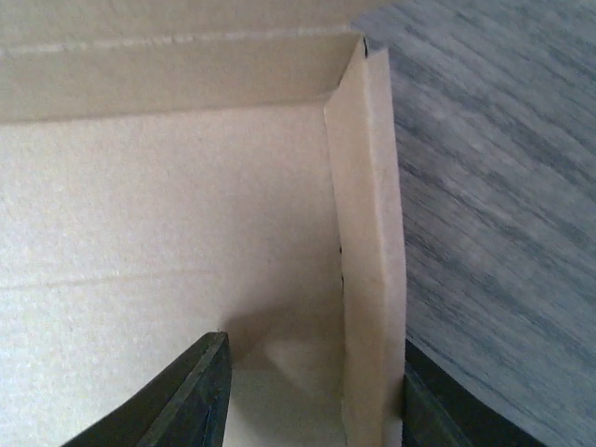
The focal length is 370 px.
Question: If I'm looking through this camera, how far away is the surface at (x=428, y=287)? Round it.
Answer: Approximately 10 centimetres

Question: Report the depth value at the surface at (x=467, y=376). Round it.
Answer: Approximately 10 centimetres

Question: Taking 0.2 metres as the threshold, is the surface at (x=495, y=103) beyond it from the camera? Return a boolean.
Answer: False

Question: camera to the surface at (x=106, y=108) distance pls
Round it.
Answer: Approximately 9 centimetres

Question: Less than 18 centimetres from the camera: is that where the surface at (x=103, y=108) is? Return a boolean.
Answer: True

